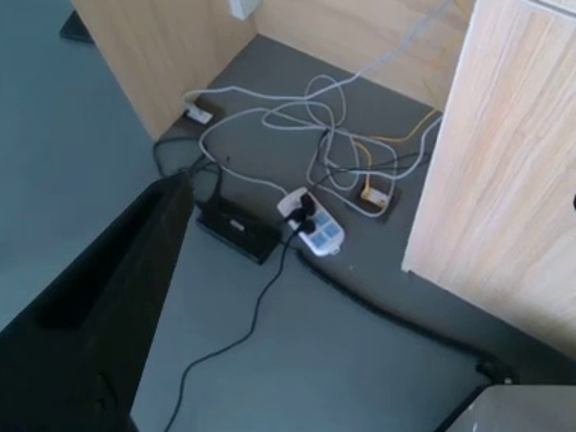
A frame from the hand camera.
Range to pixel (x=94, y=30)? A rough figure will do. Answer: Roughly 101 cm from the viewpoint.
Is pixel (x=551, y=86) nearer to the point the photo was taken from than pixel (x=446, y=86)? (yes/no) Answer: Yes.
How far away from the viewer does pixel (x=422, y=307) sit? A rough figure will do. Answer: Pixel (x=422, y=307) sits about 104 cm away.
